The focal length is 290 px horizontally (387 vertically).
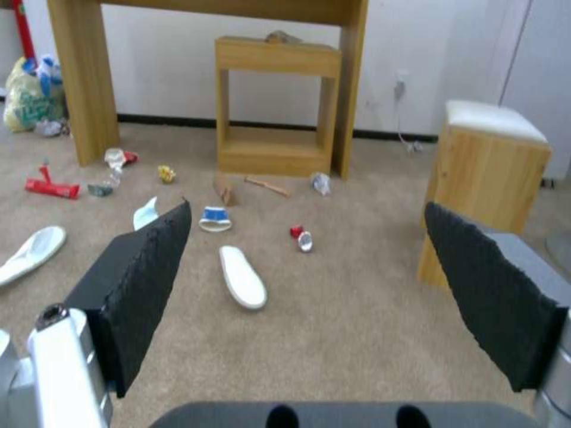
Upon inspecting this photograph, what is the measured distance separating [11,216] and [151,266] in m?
1.379

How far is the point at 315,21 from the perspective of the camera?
5.213 ft

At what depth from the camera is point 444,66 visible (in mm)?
1991

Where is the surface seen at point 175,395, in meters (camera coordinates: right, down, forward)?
(-0.239, 0.296, 0.619)

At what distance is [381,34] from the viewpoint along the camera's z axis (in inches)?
74.89

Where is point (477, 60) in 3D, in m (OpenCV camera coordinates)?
(1.339, -0.804, 1.990)

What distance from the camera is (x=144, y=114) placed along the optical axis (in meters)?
1.988

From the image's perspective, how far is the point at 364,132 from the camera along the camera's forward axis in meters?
2.111

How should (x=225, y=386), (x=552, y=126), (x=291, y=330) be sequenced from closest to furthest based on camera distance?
(x=225, y=386)
(x=291, y=330)
(x=552, y=126)

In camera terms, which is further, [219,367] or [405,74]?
[405,74]

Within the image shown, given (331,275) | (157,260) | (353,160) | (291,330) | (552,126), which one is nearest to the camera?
(157,260)

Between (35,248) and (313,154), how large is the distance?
115.9 cm

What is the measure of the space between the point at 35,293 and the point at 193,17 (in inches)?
59.58

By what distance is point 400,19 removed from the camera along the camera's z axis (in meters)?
1.877

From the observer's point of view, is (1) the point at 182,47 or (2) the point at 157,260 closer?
(2) the point at 157,260

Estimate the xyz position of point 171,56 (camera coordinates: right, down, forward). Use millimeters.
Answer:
(-755, -777, 1884)

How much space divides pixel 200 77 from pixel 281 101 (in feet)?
1.839

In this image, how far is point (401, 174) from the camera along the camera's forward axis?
5.404ft

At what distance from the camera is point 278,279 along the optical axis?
3.020ft

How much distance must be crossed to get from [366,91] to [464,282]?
209.9cm

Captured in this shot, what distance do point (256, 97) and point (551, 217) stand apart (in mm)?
1733

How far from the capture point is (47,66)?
1659mm

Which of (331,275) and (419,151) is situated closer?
(331,275)
